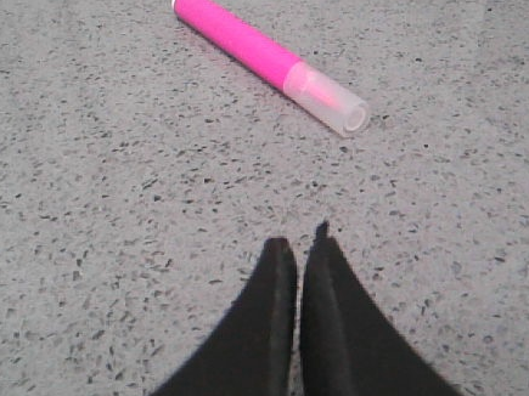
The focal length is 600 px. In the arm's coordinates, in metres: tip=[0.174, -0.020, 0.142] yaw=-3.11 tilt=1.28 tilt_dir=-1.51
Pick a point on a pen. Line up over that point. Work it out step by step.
Pen: at (263, 60)
Going straight down, the gripper lands at: (311, 392)
Error right in the image ≈ -0.018 m
Error up in the image ≈ 0.137 m
Image right, in the arm's axes = (cos(yaw), sin(yaw)) = (cos(-3.11), sin(-3.11)) = (-1.000, -0.032)
Image up, in the arm's axes = (-sin(yaw), cos(yaw)) = (0.032, -1.000)
Move = error right × image right + error up × image up = -0.018 × (-1.000, -0.032) + 0.137 × (0.032, -1.000) = (0.022, -0.136) m
Target = tip + move = (0.174, -0.020) + (0.022, -0.136) = (0.196, -0.156) m
Length of the move = √(0.022² + (-0.136)²) = 0.138 m
Lined up before moving (within 0.02 m)? 0.138 ≥ 0.02, so no
